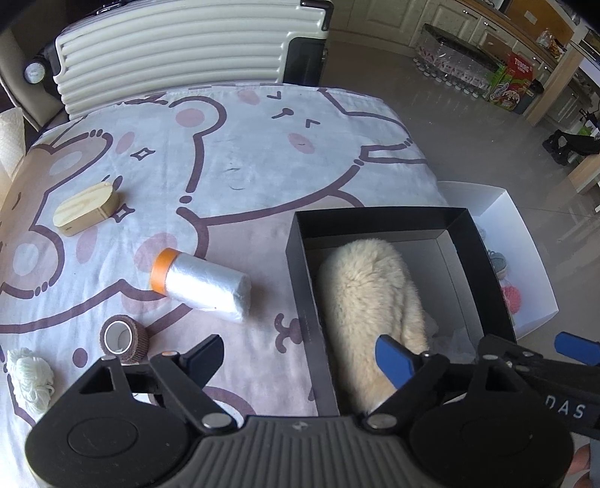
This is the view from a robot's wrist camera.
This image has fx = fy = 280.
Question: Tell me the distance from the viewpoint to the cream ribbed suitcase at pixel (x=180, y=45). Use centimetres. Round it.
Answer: About 30 centimetres.

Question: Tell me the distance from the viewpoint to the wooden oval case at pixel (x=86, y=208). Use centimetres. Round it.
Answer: About 25 centimetres.

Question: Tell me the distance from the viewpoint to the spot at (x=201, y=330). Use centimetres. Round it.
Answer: About 24 centimetres.

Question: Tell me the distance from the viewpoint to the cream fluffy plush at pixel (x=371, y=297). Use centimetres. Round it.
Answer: About 19 centimetres.

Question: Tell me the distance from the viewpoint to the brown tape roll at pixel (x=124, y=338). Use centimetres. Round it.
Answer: About 20 centimetres.

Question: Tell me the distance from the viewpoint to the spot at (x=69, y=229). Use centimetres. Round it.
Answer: About 24 centimetres.

